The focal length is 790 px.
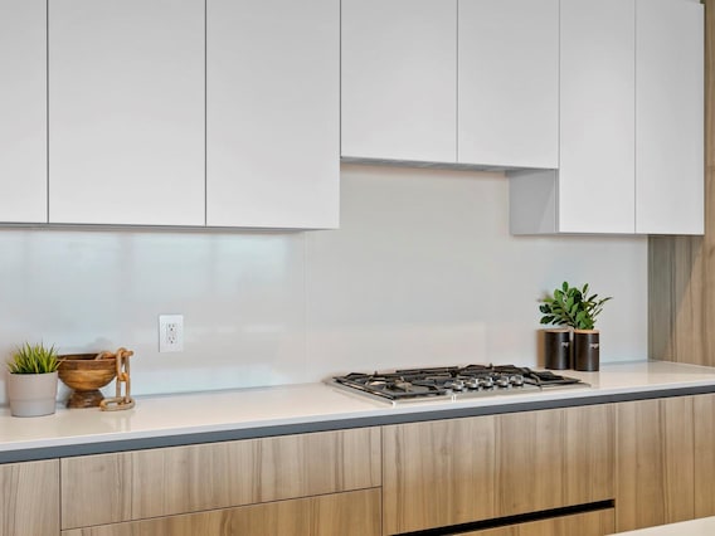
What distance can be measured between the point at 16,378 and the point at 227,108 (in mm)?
942

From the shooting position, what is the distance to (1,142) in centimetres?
205

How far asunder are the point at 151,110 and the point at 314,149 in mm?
490

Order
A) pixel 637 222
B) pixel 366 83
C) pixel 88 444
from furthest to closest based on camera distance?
pixel 637 222 > pixel 366 83 > pixel 88 444

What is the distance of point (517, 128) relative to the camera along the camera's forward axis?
273 centimetres

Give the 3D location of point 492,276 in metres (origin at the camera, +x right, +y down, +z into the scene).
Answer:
(0.53, 0.03, 3.07)

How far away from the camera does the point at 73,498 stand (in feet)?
6.19

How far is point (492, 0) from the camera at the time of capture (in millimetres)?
2683

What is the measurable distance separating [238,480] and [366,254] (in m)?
1.05

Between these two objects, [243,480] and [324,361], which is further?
[324,361]

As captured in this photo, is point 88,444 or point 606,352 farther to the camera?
point 606,352

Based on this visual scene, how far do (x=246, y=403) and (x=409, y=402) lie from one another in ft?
1.60

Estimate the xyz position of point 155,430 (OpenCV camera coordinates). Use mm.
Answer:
(-504, 407, 1970)

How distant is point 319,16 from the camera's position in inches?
95.3

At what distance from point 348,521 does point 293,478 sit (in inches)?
8.3

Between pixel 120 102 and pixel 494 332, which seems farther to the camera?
pixel 494 332

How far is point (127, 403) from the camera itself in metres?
2.26

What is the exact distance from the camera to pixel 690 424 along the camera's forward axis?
2745mm

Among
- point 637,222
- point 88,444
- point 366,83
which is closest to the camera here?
point 88,444

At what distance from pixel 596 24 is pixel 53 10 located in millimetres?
1877

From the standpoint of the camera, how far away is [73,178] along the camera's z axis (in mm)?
2123

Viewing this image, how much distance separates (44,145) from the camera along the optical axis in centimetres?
209

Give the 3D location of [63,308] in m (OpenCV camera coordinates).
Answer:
(-0.89, 0.12, 2.40)
